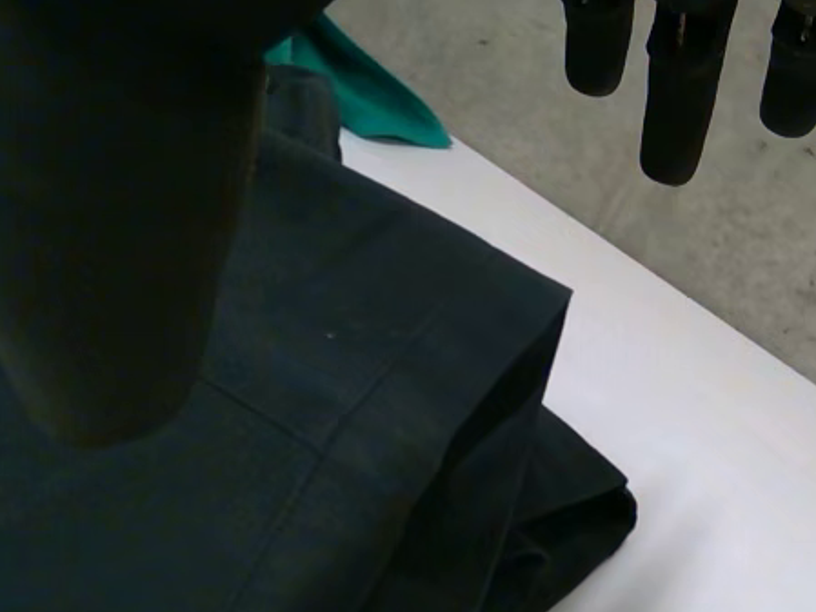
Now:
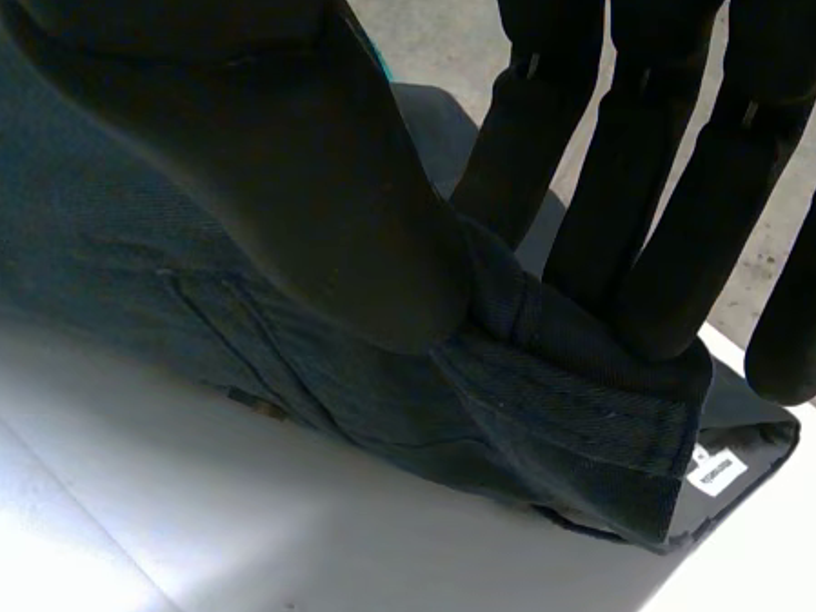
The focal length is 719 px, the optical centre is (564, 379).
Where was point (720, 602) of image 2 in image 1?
out of view
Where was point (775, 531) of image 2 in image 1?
out of view
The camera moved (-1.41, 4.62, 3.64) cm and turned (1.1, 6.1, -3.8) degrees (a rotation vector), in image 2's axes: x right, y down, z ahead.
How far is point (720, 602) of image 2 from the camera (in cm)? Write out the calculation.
Same point in image 1: out of view, so can't triangulate
Depth by eye ≈ 29.3 cm
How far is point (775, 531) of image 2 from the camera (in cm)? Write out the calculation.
Same point in image 1: out of view, so can't triangulate
Depth by eye ≈ 37.7 cm
